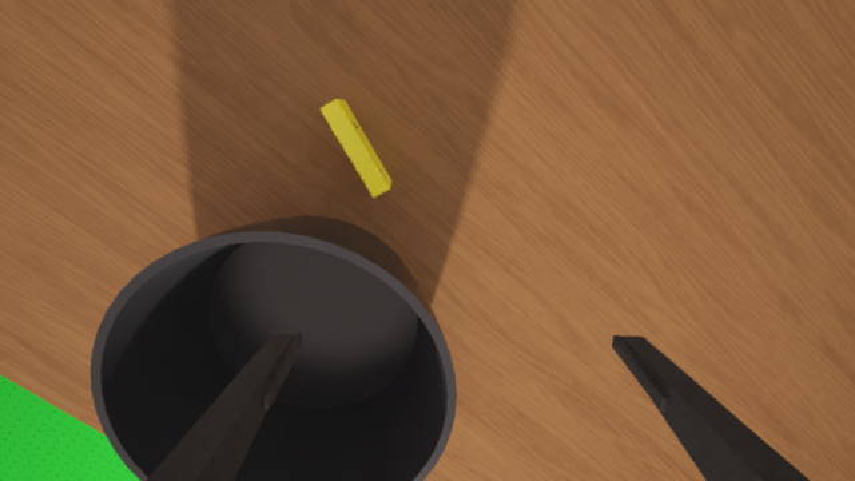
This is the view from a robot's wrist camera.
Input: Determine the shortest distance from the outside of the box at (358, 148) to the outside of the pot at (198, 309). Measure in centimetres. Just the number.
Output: 2.0
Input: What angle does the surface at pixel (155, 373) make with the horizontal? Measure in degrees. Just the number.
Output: 81
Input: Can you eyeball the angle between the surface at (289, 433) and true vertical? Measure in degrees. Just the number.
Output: 11
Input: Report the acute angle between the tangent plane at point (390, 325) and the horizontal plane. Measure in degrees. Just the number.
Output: 0
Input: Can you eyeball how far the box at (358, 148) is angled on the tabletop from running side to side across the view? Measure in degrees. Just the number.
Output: 61
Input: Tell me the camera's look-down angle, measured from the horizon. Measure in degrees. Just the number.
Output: 73
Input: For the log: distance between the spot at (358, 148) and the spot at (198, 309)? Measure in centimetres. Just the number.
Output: 14.0
